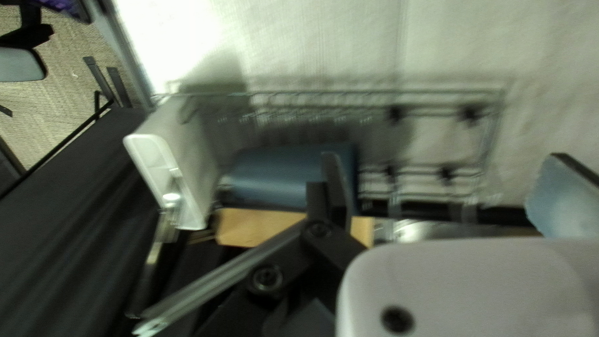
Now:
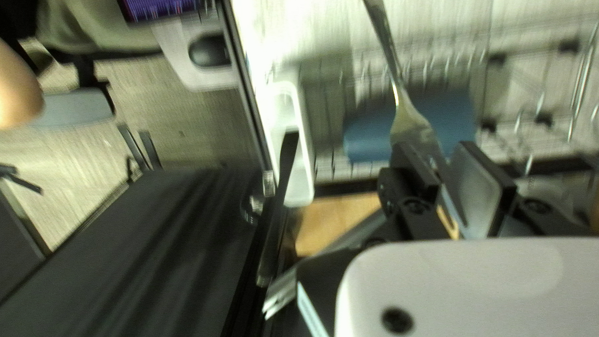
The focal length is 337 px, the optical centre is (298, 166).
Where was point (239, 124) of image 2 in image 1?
hidden
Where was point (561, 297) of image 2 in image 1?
on the gripper
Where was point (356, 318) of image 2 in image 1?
on the gripper
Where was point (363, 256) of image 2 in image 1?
on the gripper
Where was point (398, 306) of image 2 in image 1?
on the gripper
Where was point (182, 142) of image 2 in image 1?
hidden
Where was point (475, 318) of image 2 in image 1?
on the gripper
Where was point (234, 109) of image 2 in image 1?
hidden
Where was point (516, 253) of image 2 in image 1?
on the gripper
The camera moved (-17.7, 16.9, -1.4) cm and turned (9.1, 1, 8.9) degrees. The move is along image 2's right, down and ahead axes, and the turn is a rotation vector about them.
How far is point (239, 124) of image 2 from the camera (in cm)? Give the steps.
Match in image 1: hidden, so can't triangulate
Depth: about 149.0 cm
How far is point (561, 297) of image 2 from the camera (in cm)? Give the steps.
Match in image 1: it moves with the camera, so can't triangulate
Depth: about 7.0 cm
